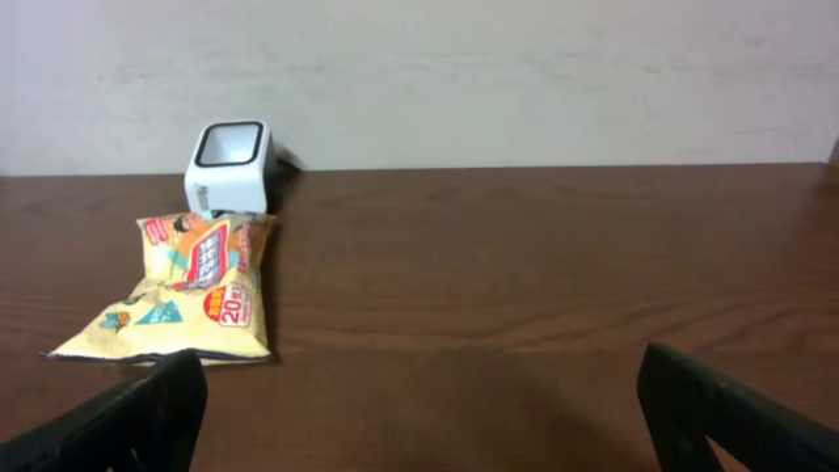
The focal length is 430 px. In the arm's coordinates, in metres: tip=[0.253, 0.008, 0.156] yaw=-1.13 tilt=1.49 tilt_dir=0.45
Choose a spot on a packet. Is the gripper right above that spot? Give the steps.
Packet: at (193, 308)
Where the gripper would land: below the picture
Gap right in the picture ≈ -0.164 m
Gap up in the picture ≈ 0.168 m
Picture right, in the arm's axes = (cos(yaw), sin(yaw)) = (cos(-1.13), sin(-1.13)) = (0.427, -0.904)
Picture up, in the arm's axes = (-sin(yaw), cos(yaw)) = (0.904, 0.427)
Move = gap right × picture right + gap up × picture up = -0.164 × (0.427, -0.904) + 0.168 × (0.904, 0.427) = (0.082, 0.220) m
Target = tip + move = (0.253, 0.008) + (0.082, 0.220) = (0.335, 0.228) m
Length of the move = √(0.082² + 0.220²) = 0.235 m
Lined up (within 0.02 m)? 0.235 ≥ 0.02, so no
